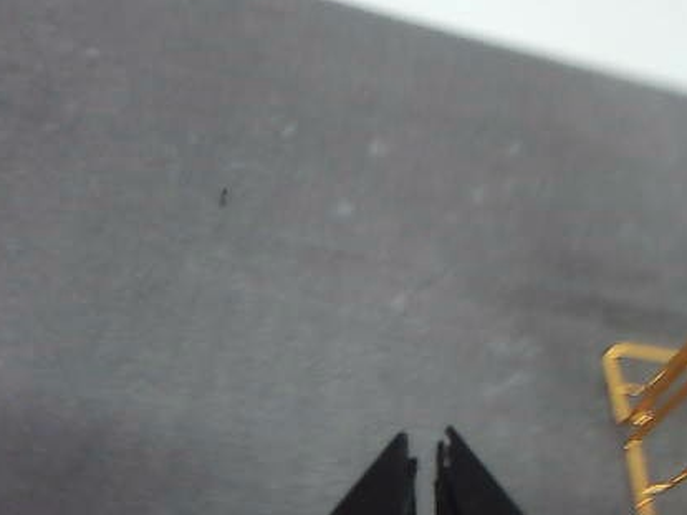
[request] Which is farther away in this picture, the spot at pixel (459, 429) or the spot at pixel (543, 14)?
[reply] The spot at pixel (543, 14).
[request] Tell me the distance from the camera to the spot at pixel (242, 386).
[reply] 0.399 metres.
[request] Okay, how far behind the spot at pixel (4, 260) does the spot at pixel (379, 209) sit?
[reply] 0.081 metres.
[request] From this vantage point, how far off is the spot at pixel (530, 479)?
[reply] 0.390 metres.
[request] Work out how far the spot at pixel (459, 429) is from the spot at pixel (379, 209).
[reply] 0.168 metres.
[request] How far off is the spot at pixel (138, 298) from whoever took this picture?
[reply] 0.425 metres.
